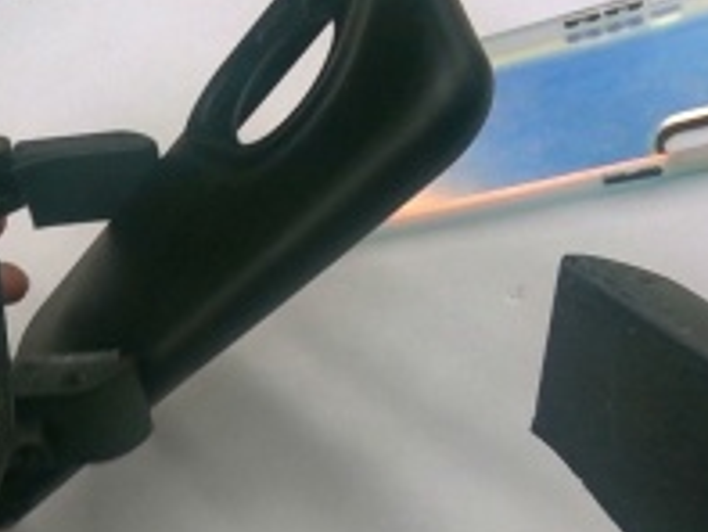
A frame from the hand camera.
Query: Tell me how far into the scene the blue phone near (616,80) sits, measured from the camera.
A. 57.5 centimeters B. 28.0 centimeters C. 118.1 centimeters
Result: B.
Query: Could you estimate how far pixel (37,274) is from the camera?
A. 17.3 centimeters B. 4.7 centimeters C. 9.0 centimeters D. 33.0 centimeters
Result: D.
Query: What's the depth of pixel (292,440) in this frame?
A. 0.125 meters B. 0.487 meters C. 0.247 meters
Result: C.
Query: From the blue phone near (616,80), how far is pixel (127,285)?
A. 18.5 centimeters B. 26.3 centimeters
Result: A.
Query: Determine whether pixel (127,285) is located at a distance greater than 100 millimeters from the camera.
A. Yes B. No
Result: A.
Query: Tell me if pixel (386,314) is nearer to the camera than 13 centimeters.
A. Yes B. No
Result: B.
